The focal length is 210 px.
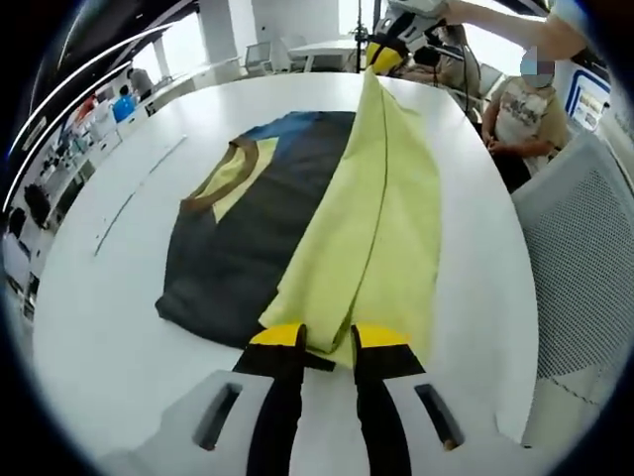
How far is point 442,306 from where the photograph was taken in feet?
0.435

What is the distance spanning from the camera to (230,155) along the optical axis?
0.834ft

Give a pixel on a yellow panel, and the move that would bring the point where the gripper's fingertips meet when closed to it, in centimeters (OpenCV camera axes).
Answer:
(371, 238), offset (3.9, -4.9, 4.1)

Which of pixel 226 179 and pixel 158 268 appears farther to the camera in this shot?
pixel 226 179

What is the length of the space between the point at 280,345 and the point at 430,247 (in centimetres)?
13.7

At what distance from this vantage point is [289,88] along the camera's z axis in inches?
16.93

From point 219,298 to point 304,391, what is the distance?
3.57 inches

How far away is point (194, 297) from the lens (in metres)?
0.139

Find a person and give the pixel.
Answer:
(520, 114)

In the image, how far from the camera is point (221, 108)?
1.331ft

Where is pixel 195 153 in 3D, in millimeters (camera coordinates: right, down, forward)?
(-219, -140, 283)

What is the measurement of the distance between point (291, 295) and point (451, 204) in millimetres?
176

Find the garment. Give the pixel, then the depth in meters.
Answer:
(258, 238), 0.170 meters

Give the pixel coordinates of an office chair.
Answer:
(580,268)

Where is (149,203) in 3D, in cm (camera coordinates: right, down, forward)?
(-26.0, -4.8, 22.4)

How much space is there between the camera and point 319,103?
1.140 ft

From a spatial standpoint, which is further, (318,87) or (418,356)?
(318,87)

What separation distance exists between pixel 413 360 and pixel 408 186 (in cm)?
17.2

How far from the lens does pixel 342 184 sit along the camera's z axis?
19.9 cm

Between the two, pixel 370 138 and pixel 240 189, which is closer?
pixel 240 189

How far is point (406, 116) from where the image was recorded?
306mm
